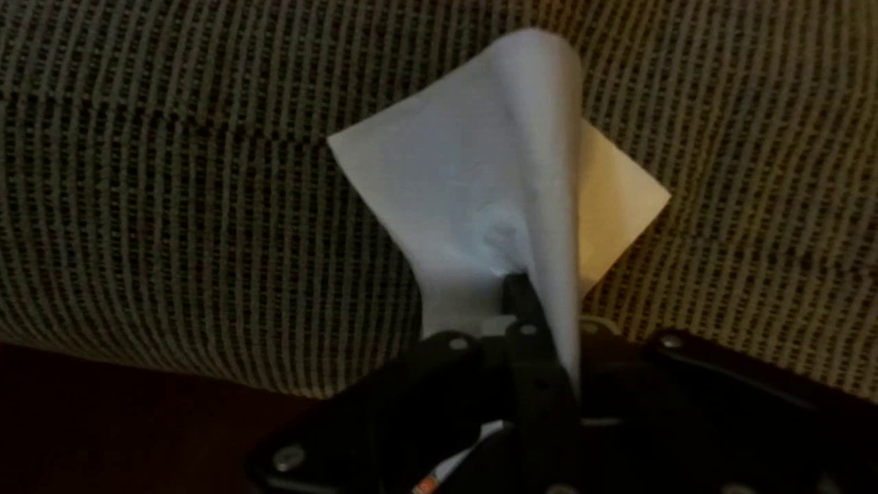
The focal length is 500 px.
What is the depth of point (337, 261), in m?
0.168
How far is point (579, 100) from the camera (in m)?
0.149
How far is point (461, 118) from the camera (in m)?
0.152
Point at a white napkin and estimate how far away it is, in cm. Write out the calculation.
Location: (504, 193)
Endpoints: (417, 279), (627, 157)
Span in pixels = sqrt((627 - 417)^2 + (279 - 157)^2) = 243 px
Actual span ≈ 7.9 cm
Depth = focal length * actual span / span in pixels = 500 * 7.9 / 243 = 16.3 cm
